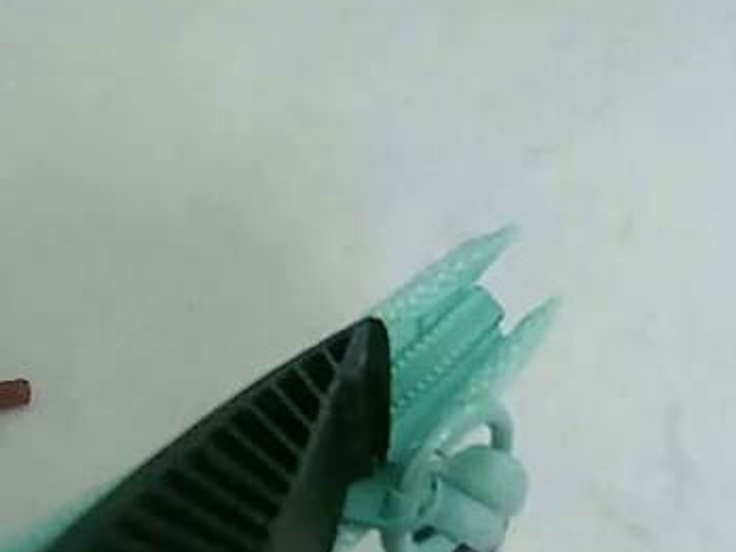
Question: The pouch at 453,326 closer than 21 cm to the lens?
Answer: yes

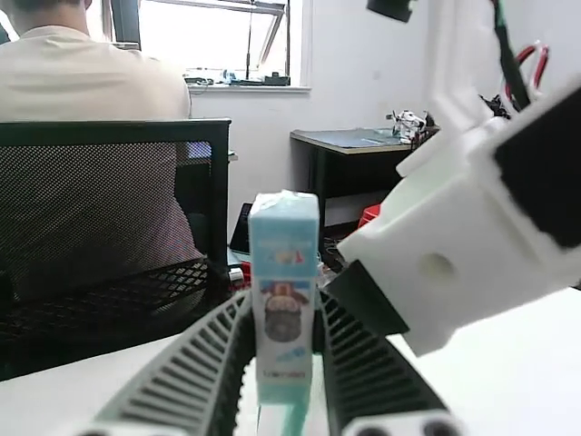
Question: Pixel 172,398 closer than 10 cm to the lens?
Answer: yes

